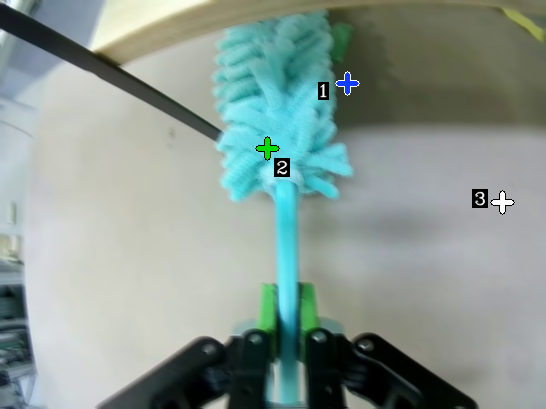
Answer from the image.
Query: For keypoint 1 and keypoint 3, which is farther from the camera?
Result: keypoint 1
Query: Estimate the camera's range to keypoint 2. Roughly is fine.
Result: 133 millimetres
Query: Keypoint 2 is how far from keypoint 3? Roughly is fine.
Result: 174 millimetres
